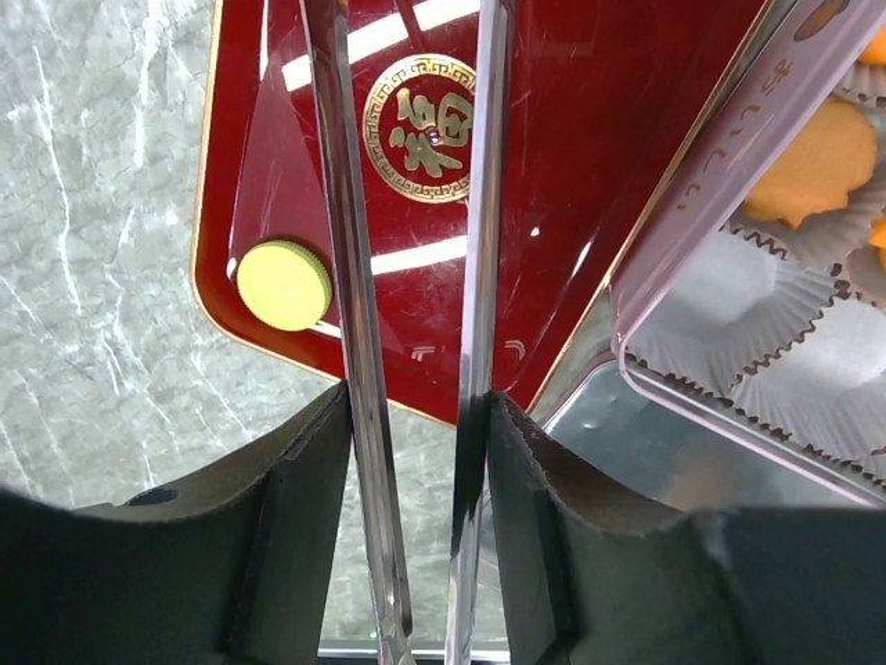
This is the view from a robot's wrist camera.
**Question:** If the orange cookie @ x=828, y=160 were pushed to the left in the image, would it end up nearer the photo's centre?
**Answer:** yes

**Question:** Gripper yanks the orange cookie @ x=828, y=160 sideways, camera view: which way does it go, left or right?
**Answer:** left

